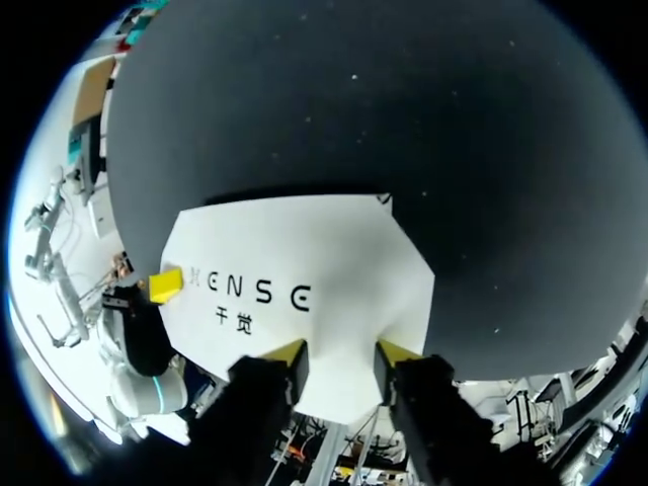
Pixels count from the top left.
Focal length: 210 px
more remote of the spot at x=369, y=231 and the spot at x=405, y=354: The spot at x=369, y=231.
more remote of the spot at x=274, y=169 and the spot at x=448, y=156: The spot at x=274, y=169.
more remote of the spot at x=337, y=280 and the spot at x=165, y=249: The spot at x=165, y=249.
